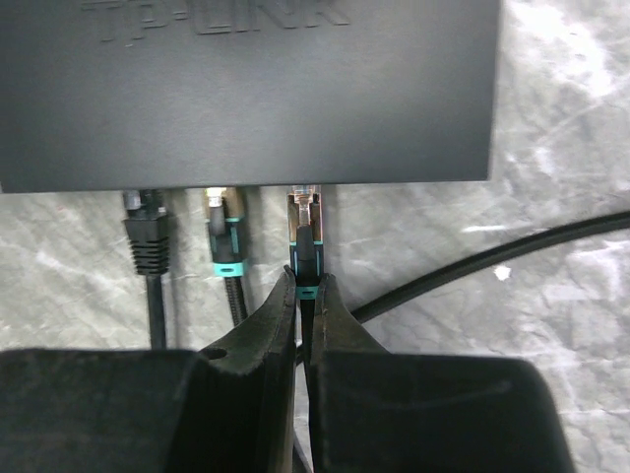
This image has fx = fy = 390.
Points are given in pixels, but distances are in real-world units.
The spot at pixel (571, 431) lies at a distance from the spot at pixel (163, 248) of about 18.3 cm.
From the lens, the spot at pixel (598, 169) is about 13.3 cm away.
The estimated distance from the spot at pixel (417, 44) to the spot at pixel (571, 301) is 11.2 cm.
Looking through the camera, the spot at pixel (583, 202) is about 13.7 cm away.
